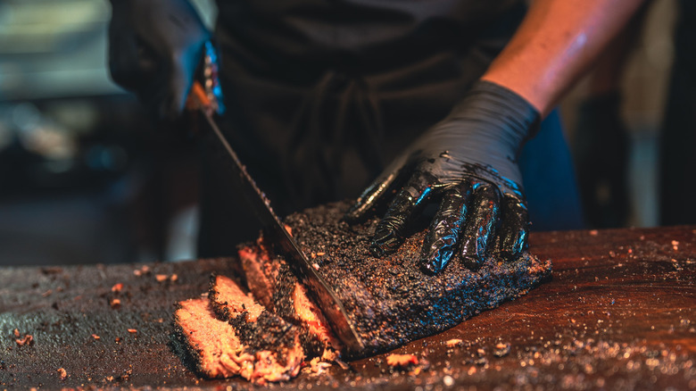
The distance between the lens and the black nitrile glove seen at x=459, y=181 is 0.58 m.
Lengthwise, the smoked brisket seen at x=354, y=282 comes in at around 0.35 m.
